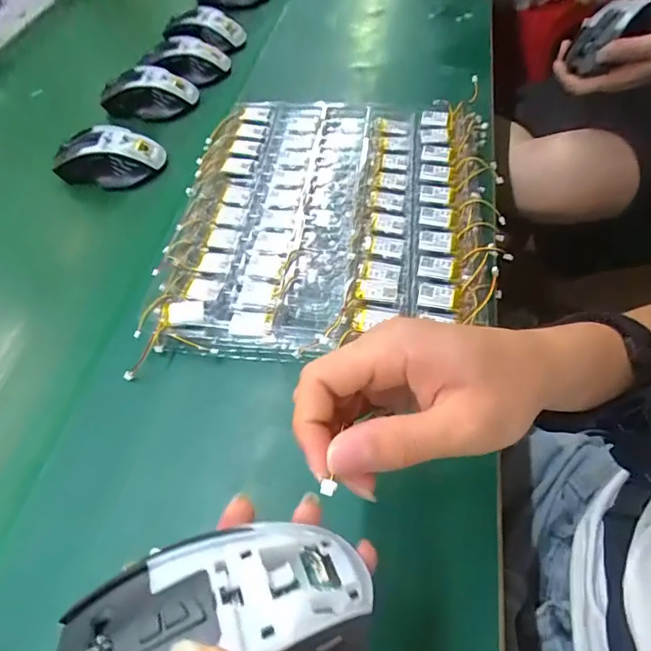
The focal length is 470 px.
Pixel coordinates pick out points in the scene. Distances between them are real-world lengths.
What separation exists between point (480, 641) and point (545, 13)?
6.021ft

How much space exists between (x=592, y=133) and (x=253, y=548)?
0.685 m

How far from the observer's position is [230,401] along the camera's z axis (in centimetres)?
35.5

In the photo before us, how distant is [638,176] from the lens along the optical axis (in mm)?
607

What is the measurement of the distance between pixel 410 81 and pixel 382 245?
372 millimetres

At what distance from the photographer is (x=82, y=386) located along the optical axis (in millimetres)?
365

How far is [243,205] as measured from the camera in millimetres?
444

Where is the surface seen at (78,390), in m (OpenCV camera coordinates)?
(-0.189, 0.050, 0.363)

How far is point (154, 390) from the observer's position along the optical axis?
363 mm

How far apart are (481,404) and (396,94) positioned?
61.0 centimetres

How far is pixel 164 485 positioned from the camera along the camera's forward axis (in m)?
0.337

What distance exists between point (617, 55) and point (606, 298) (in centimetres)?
53.3

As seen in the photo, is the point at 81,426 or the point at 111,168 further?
the point at 111,168

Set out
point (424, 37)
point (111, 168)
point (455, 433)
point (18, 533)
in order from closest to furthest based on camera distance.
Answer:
point (455, 433)
point (18, 533)
point (111, 168)
point (424, 37)

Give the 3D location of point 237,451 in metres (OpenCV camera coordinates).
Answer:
(-0.062, 0.088, 0.331)

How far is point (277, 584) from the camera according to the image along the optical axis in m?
0.174

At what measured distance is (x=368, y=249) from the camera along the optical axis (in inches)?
15.64

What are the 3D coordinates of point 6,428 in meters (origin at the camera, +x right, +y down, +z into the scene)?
(-0.237, 0.077, 0.353)

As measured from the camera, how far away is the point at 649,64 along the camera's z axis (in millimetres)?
530

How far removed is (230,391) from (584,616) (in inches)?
11.54

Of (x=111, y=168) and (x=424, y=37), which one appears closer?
(x=111, y=168)

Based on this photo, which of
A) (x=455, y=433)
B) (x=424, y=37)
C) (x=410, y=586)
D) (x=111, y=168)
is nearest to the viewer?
(x=455, y=433)

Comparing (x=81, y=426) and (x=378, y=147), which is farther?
(x=378, y=147)
